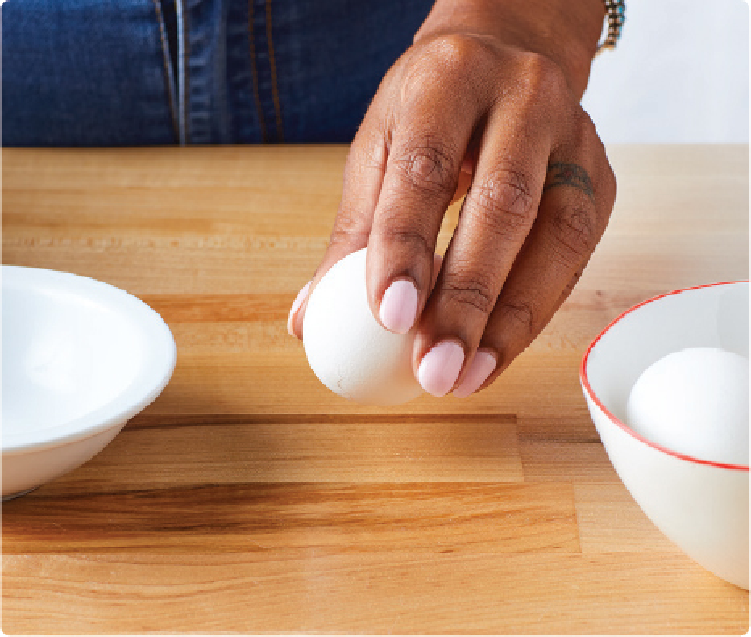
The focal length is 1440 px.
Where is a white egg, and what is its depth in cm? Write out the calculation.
Position in the image: (356, 341)
Opposite edges: (324, 276), (387, 403)
Apparent size = √((387 − 324)² + (403 − 276)²) = 142 px
True size ≈ 4.2 cm
Distance from the camera = focal length × true size ÷ apparent size = 1440 × 4.2 ÷ 142 = 42.6 cm
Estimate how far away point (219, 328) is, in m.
0.518
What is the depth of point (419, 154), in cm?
43.4
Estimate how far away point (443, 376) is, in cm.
41.3
